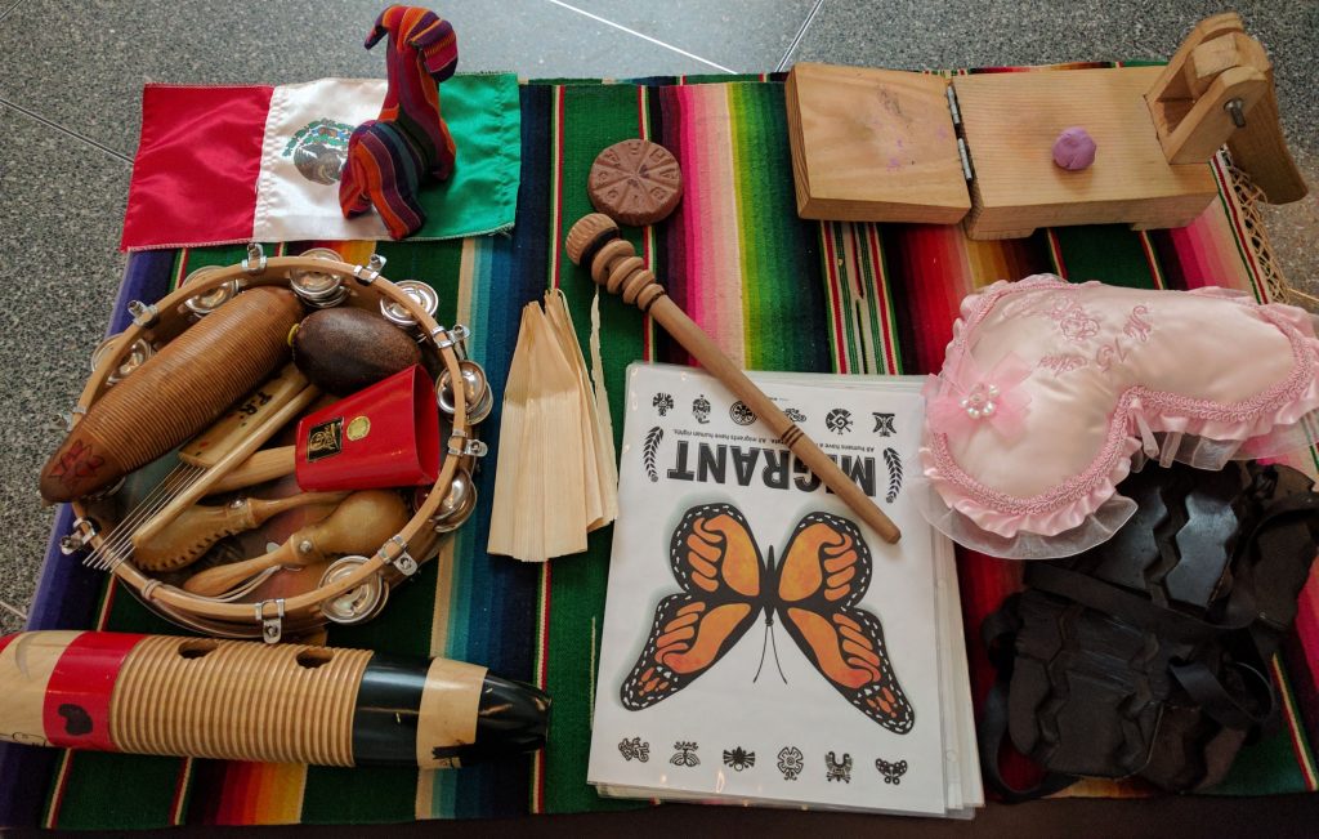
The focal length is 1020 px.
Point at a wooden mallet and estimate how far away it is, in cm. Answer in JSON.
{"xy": [661, 308], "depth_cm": 72.3}
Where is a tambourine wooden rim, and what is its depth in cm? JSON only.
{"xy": [384, 557], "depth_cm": 60.4}
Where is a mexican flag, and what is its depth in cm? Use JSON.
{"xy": [303, 161], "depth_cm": 80.8}
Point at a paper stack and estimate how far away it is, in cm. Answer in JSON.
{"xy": [778, 611], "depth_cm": 67.3}
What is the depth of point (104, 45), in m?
0.912
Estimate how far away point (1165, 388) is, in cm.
65.4
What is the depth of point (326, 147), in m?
0.813
